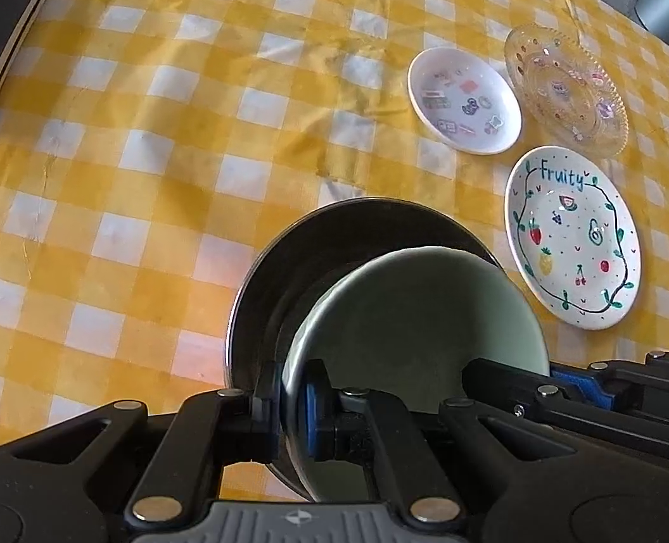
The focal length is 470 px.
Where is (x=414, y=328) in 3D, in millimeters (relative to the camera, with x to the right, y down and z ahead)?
(29, 21, 171)

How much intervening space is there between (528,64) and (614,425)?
0.372 m

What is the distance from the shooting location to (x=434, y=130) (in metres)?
0.313

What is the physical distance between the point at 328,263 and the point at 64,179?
18.6 centimetres

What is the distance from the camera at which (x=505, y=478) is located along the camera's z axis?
0.068 m

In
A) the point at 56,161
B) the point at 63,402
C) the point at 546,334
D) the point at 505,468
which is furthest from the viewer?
the point at 546,334

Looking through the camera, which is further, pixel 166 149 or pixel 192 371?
pixel 166 149

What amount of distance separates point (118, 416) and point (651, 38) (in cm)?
73.5

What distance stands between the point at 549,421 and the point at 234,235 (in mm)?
202

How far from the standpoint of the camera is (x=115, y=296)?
24.5 cm

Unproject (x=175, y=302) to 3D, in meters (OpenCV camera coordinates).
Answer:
(-0.088, 0.018, 0.253)

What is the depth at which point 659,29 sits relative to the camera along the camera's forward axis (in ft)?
4.001

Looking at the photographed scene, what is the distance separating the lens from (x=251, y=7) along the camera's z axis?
323 millimetres

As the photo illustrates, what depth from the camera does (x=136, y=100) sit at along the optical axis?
278 millimetres

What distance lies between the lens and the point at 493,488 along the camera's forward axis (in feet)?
0.232

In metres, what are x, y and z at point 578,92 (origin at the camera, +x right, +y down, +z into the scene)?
(0.240, -0.170, 0.392)

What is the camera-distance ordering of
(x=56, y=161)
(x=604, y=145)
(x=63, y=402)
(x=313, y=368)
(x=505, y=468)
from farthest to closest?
(x=604, y=145) → (x=56, y=161) → (x=63, y=402) → (x=313, y=368) → (x=505, y=468)

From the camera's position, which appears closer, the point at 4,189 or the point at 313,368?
the point at 313,368

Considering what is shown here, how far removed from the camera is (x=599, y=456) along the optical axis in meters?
0.069

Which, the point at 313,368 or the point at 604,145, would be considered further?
the point at 604,145

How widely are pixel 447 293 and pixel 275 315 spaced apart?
0.205 feet

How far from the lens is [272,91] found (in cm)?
30.6

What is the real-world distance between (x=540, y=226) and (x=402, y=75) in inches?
6.04
